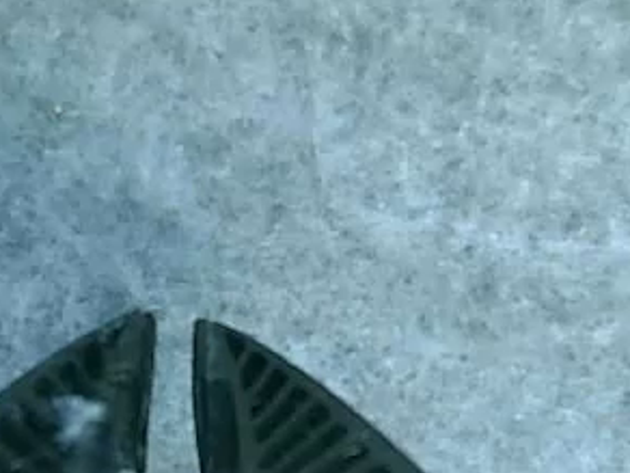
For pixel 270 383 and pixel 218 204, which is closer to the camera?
pixel 270 383

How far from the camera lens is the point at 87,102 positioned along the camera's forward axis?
0.431 ft

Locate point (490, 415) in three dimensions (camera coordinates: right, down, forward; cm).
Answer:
(2.5, 2.5, 14.2)

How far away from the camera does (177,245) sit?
133mm

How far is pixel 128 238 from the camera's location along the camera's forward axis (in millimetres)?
132

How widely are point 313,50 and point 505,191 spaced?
34mm

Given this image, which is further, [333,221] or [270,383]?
[333,221]

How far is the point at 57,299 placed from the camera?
13.0 cm

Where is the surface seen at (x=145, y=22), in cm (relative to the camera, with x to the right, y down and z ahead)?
(-2.4, -3.0, 13.3)

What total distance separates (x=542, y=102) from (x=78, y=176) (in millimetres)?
68

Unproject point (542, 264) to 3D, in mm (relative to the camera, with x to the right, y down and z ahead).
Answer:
(33, 4, 143)

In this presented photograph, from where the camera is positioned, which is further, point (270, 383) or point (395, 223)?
point (395, 223)

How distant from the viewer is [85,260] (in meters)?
0.131

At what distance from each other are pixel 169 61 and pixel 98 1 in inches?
0.51

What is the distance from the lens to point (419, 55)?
140 mm

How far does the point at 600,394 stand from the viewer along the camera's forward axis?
0.474 feet

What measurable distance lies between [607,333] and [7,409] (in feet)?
0.282

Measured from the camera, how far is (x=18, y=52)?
0.426 ft

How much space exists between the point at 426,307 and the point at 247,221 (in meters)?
0.028

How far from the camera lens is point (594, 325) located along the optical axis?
5.70 inches
